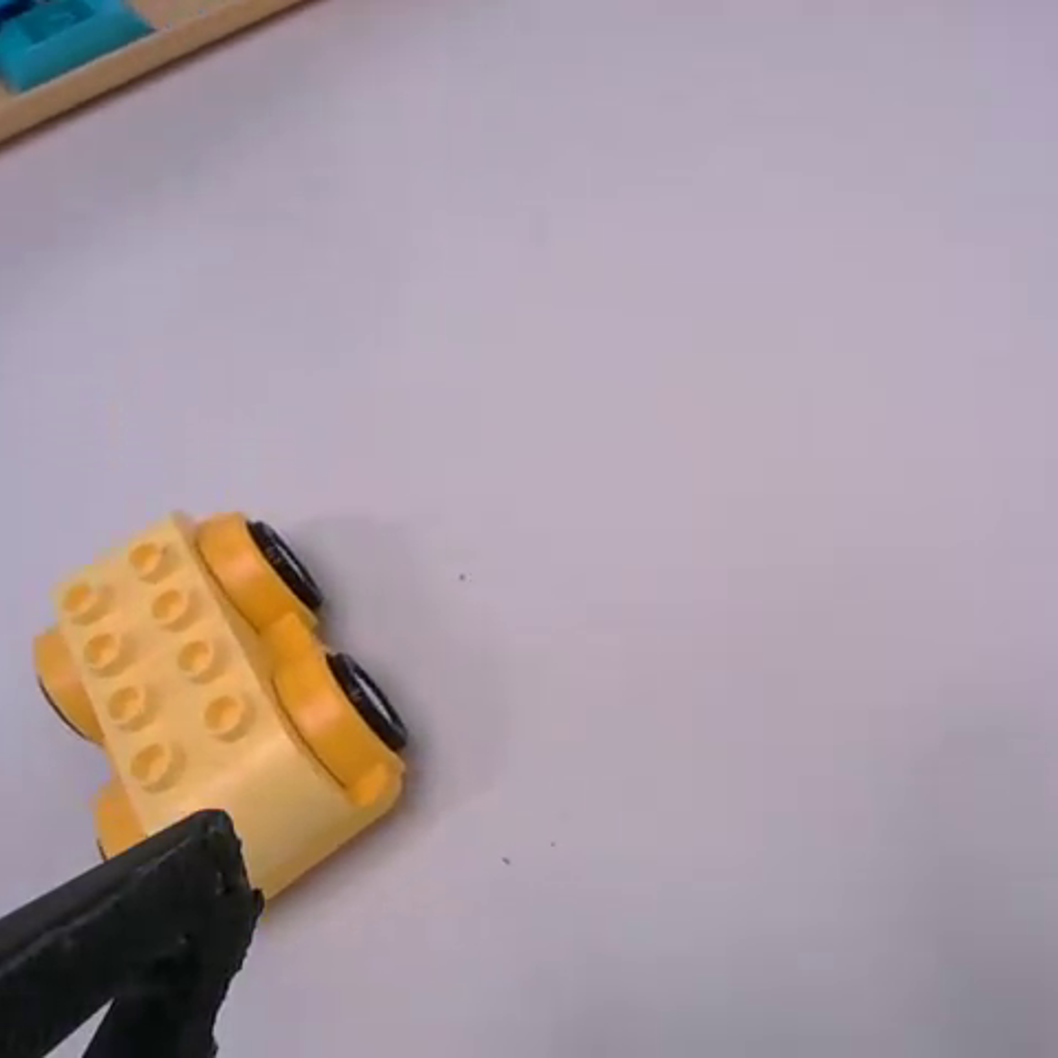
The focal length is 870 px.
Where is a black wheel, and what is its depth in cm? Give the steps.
Position in the image: (366, 697)
Opposite edges: (333, 653), (405, 748)
Apparent size = √((405 − 333)² + (748 − 653)²) = 119 px
True size ≈ 2.7 cm
Depth = focal length × true size ÷ apparent size = 870 × 2.7 ÷ 119 = 19.7 cm
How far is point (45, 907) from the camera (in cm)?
7.1
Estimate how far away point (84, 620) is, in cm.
18.8
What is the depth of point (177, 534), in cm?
20.0
